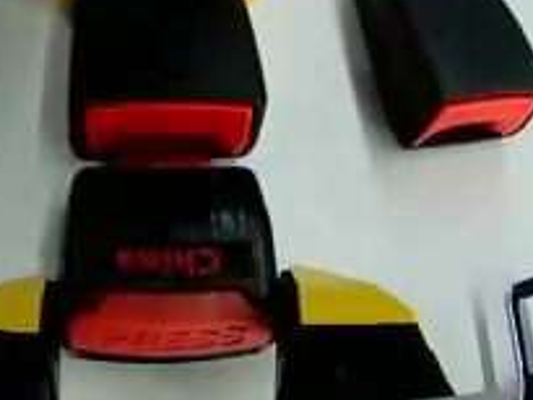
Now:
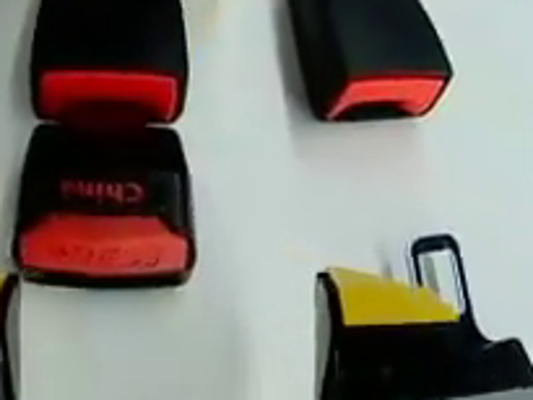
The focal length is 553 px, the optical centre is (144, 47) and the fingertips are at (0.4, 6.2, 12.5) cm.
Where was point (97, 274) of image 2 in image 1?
[170, 356]
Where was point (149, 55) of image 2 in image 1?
[213, 81]
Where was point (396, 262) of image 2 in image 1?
[493, 308]
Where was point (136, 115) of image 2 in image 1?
[200, 151]
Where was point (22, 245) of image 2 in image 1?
[74, 330]
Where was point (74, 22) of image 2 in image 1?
[114, 41]
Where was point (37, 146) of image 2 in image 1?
[81, 192]
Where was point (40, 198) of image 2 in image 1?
[91, 264]
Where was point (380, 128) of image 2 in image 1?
[467, 153]
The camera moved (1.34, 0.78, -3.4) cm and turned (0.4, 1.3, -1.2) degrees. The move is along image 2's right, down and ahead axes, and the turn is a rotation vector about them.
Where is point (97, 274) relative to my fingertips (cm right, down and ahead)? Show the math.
Match in image 1: (170, 356)
Lens distortion: too large to triangulate
Depth ≈ 14.4 cm
Right of the camera ≈ -1.3 cm
Down from the camera ≈ 6.3 cm
Offset = (right, down, depth) - fingertips = (-1.3, 6.3, 14.4) - (0.4, 6.2, 12.5) = (-1.7, 0.1, 1.9) cm
Between the fingers? no
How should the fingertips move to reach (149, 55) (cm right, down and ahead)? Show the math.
Match in image 1: (213, 81)
Lens distortion: small
Without the rotation = (213, 81) rotated by (-0.4, -1.3, 1.2) degrees = (200, 86)
Disparity in x = 200 - 149 = 51 px
Pixels from centre = 200 - 144 = 56 px
Depth = (focal length · move right - pixels from centre · move ahead) / disparity = (553 · 1.34 - 56 · (-3.4)) / 51 = (741.02 - (-190.4)) / 51 = 931.42 / 51 = 18.3 cm
Right of the camera = (x - centre x) · depth / focal length = (149 - 144) · 18.3 / 553 = 0.2 cm
Down from the camera = (y - centre y) · depth / focal length = (55 - 47) · 18.3 / 553 = 0.3 cm
Offset = (right, down, depth) - fingertips = (0.2, 0.3, 18.3) - (0.4, 6.2, 12.5) = (-0.2, -5.9, 5.8) cm
Between the fingers? no
